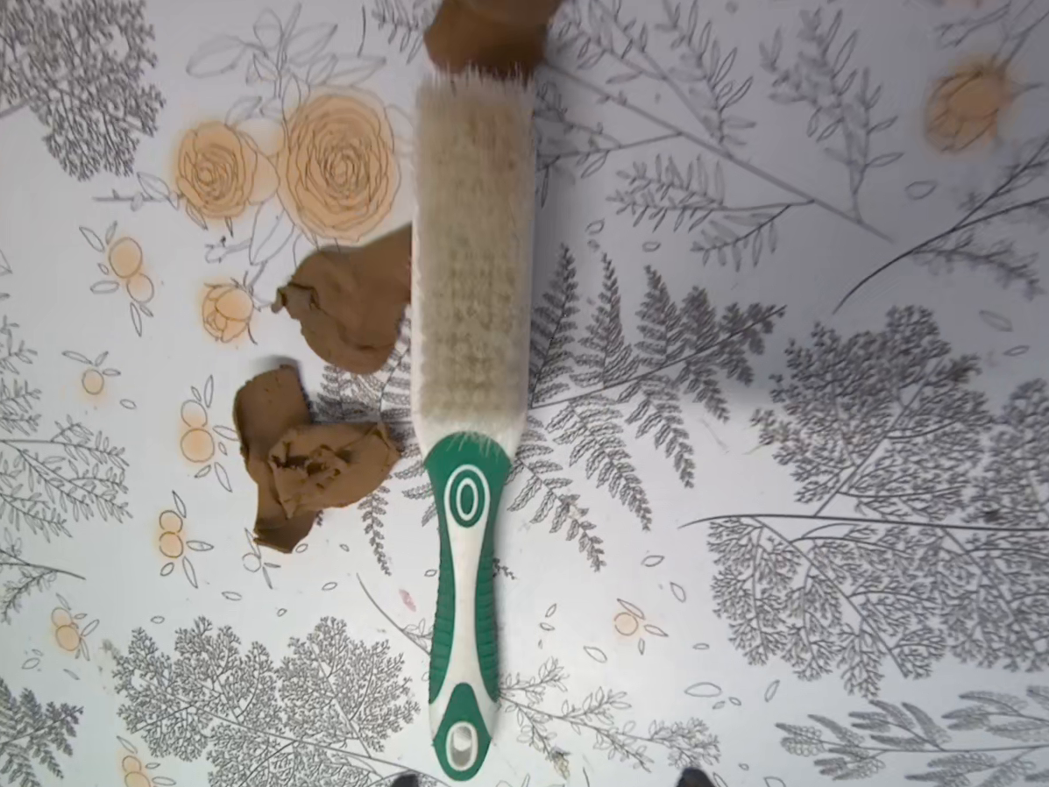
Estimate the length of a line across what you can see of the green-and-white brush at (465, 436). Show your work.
True span ≈ 20.5 cm
Opposite edges: (454, 779), (477, 75)
Apparent span = √((477 − 454)² + (779 − 75)²) = 704 px
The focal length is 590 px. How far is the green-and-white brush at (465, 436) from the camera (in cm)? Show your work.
Distance from the camera = focal length × true span ÷ apparent span = 590 × 20.5 ÷ 704 = 17.2 cm
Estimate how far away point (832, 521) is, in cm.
17.5
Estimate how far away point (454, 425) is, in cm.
16.9
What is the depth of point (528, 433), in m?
0.184
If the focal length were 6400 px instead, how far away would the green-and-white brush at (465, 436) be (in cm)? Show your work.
Distance from the camera = focal length × true span ÷ apparent span = 6400 × 20.5 ÷ 704 = 186.4 cm
